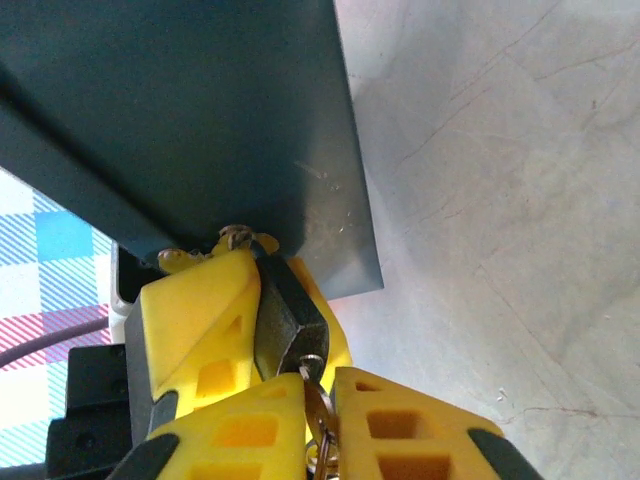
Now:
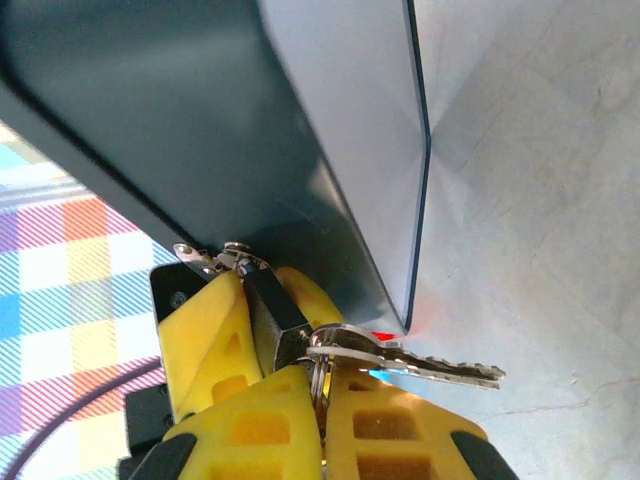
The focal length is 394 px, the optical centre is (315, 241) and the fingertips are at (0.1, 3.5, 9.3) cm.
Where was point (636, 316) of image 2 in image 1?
[583, 350]
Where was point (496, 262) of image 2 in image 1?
[434, 264]
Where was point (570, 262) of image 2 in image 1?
[520, 281]
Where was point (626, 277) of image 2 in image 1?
[581, 309]
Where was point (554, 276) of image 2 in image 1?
[498, 292]
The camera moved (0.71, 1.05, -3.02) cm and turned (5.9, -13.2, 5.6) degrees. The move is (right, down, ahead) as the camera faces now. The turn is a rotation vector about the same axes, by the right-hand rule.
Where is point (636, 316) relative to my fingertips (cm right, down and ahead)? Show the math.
In image 1: (583, 350)
Lens distortion: small
Corrected for the turn = (583, 350) rotated by (-5.9, 13.2, -5.6) degrees = (774, 387)
Shift in x = 774 - 636 = 138 px
Pixels from centre = 774 - 315 = 459 px
Depth = (focal length * move right - pixels from centre * move ahead) / shift = (394 * 0.71 - 459 * (-3.02)) / 138 = (279.74 - (-1386.18)) / 138 = 1665.92 / 138 = 12.1 cm
Right of the camera ~ 10.0 cm
Down from the camera ~ 2.4 cm
Offset = (right, down, depth) - fingertips = (10.0, 2.4, 12.1) - (0.1, 3.5, 9.3) = (9.9, -1.1, 2.8) cm
Between the fingers? no
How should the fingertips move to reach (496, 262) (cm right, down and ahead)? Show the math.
In image 1: (434, 264)
Lens distortion: small
Corrected for the turn = (434, 264) rotated by (-5.9, 13.2, -5.6) degrees = (549, 292)
Shift in x = 549 - 496 = 53 px
Pixels from centre = 549 - 315 = 234 px
Depth = (focal length * move right - pixels from centre * move ahead) / shift = (394 * 0.71 - 234 * (-3.02)) / 53 = (279.74 - (-706.68)) / 53 = 986.42 / 53 = 18.6 cm
Right of the camera = (x - centre x) * depth / focal length = (496 - 315) * 18.6 / 394 = 8.5 cm
Down from the camera = (y - centre y) * depth / focal length = (262 - 241) * 18.6 / 394 = 1.0 cm
Offset = (right, down, depth) - fingertips = (8.5, 1.0, 18.6) - (0.1, 3.5, 9.3) = (8.4, -2.5, 9.3) cm
Between the fingers? no
